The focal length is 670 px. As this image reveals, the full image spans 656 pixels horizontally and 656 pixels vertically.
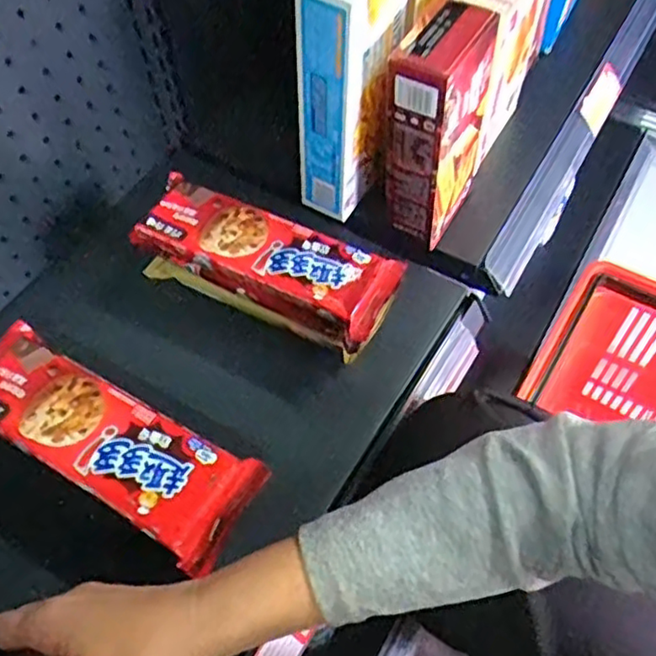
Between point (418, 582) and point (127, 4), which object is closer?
point (418, 582)

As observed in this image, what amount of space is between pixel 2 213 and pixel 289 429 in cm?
29.3

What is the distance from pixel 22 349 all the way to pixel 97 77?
0.236 metres

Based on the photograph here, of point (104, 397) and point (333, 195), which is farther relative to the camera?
point (333, 195)

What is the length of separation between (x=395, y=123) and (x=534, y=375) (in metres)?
0.566

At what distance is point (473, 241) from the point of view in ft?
3.541

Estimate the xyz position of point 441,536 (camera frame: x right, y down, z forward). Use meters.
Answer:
(0.063, 0.115, 0.370)

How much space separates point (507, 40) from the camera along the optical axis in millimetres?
531

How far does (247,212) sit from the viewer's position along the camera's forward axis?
0.556m

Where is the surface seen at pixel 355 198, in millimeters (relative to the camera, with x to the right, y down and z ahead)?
(26, -120, 623)

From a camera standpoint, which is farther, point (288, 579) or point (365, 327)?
point (365, 327)

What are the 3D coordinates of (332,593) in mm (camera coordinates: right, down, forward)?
(2, 144, 364)

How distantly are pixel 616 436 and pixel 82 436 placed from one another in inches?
13.37

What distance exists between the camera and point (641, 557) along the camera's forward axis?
12.92 inches

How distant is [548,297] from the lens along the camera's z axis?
1.120m

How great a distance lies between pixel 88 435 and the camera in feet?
1.513

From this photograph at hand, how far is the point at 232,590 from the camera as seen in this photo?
0.366m

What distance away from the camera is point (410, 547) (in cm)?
36.9

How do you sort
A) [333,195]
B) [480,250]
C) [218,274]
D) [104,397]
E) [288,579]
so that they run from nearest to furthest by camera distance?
[288,579] < [104,397] < [218,274] < [333,195] < [480,250]

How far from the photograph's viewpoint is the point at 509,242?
1.055 meters

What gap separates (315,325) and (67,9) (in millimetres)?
302

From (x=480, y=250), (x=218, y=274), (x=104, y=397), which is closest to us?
(x=104, y=397)

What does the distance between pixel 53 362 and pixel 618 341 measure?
0.691m
